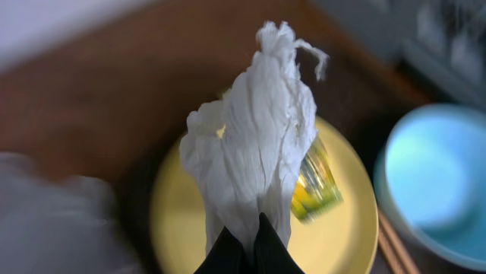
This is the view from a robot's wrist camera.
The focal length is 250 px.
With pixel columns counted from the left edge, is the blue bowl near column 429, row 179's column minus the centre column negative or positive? positive
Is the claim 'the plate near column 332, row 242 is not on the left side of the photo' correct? yes
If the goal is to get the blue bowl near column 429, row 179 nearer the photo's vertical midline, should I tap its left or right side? right
